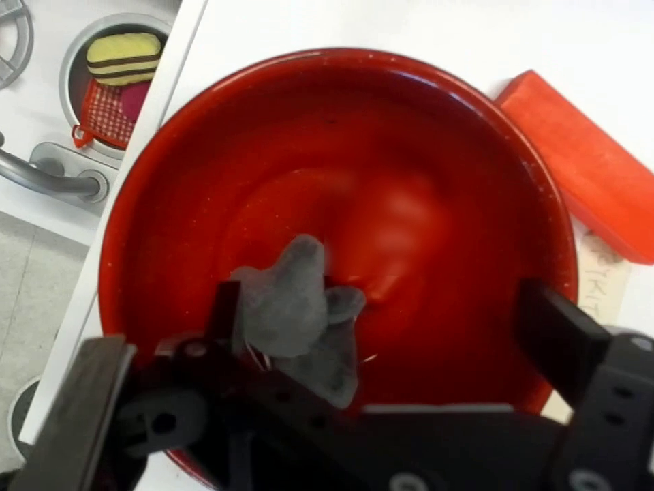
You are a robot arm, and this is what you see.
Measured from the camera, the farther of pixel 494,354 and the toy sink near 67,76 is the toy sink near 67,76.
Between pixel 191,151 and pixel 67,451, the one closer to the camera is pixel 67,451.
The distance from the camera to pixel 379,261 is 20.5 cm.
